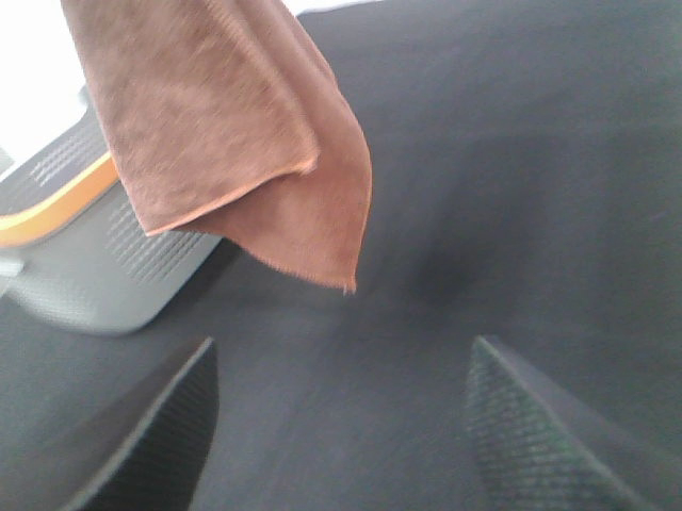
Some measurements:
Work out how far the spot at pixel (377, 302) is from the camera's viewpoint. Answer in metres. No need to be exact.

0.36

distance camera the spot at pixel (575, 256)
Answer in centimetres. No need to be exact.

33

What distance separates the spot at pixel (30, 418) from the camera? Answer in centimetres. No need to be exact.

39

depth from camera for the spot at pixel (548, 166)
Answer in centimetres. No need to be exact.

40

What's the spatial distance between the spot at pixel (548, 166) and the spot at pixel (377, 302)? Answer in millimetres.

166

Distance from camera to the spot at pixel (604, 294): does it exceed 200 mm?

yes

